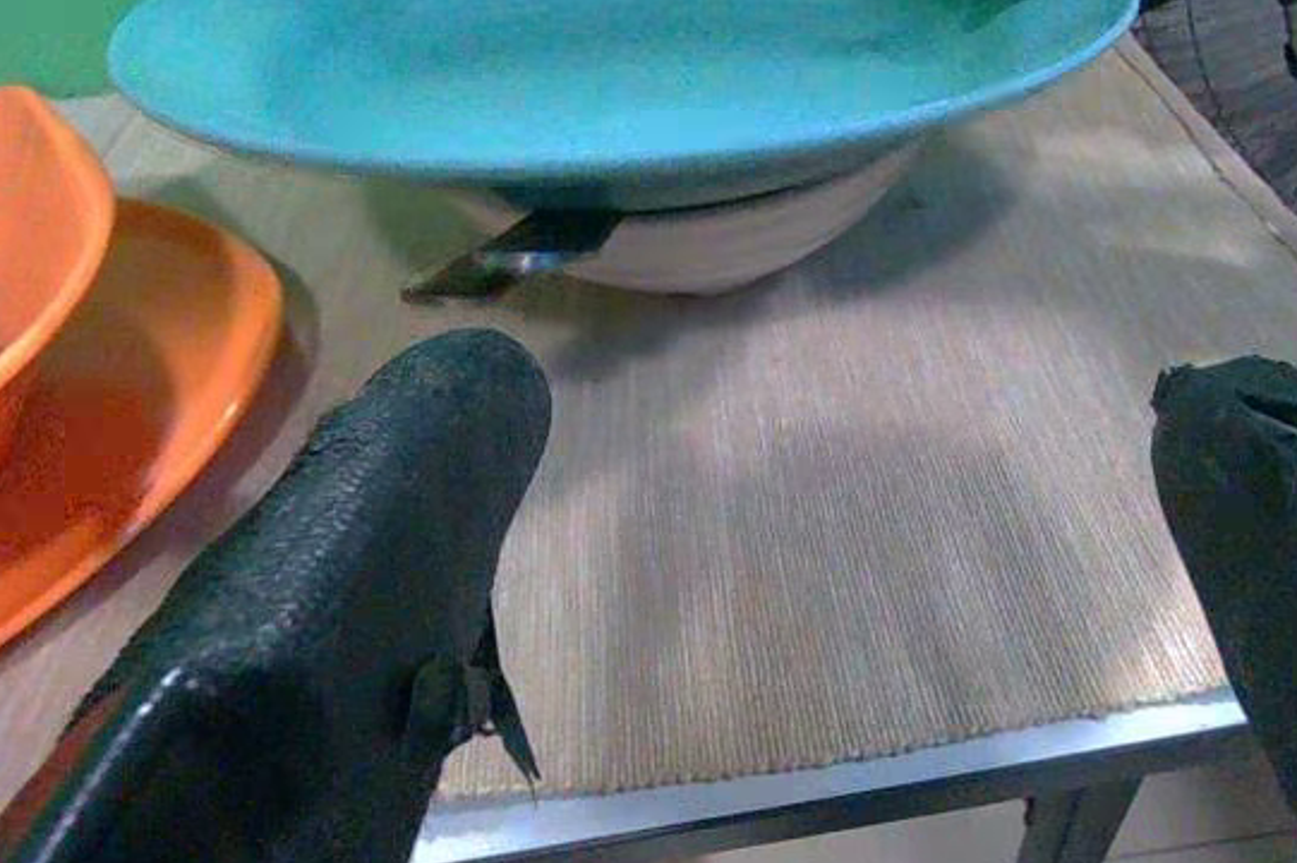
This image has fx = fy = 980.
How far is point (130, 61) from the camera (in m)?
0.183
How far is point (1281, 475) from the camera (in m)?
0.077
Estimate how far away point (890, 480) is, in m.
0.222
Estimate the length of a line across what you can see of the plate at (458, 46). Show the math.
Physical span ≈ 18.5 cm
Endpoints: (111, 46), (1104, 46)
Span in the image = 1104 - 111 = 993 px
